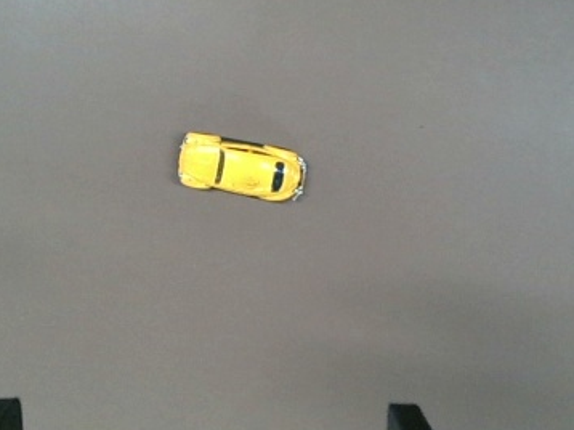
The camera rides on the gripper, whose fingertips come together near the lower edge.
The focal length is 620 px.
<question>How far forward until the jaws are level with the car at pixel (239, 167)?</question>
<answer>0.359 meters</answer>
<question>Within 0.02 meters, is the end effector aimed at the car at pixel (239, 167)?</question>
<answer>No</answer>
